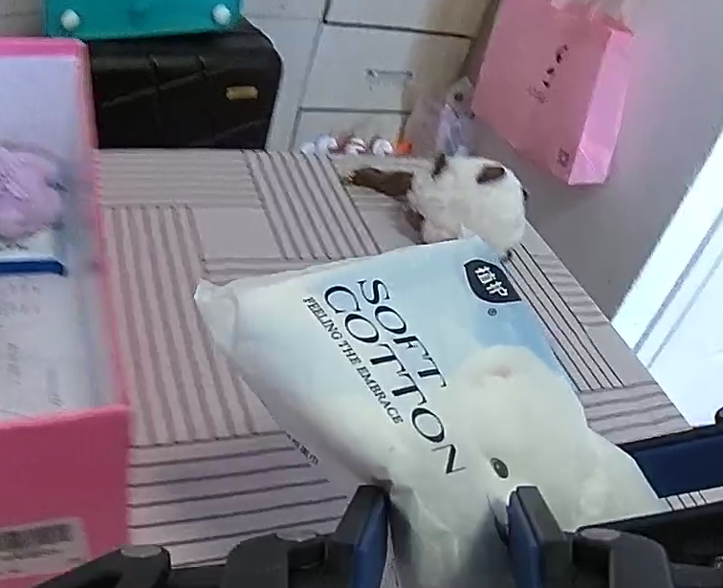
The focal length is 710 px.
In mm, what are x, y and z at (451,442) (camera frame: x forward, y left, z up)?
(159, -20, -34)

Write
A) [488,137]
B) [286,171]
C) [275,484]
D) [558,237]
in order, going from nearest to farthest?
[275,484] < [286,171] < [558,237] < [488,137]

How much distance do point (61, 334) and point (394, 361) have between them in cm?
25.0

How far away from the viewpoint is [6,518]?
0.211 m

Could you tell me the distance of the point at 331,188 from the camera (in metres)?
0.541

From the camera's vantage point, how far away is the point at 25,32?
1.030 metres

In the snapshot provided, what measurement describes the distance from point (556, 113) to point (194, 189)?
0.763 metres

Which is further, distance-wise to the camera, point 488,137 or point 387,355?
point 488,137

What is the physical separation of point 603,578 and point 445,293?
0.349ft

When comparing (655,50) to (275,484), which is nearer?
(275,484)

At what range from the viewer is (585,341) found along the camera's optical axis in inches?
18.93

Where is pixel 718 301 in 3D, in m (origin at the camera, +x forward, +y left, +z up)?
(1.132, -0.617, -0.007)

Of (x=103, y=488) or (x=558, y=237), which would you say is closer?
(x=103, y=488)

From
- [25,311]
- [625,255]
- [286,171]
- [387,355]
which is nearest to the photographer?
[387,355]

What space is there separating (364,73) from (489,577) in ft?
4.385

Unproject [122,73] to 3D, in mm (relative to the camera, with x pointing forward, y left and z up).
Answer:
(934, 339, 311)

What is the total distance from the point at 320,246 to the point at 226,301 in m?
0.315

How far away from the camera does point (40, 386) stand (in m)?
0.326

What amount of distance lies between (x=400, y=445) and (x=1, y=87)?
361 millimetres

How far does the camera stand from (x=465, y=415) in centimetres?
16.5

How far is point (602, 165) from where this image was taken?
3.539 feet

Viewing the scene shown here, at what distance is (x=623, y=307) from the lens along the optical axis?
108.9cm

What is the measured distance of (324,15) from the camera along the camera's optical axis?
4.117ft
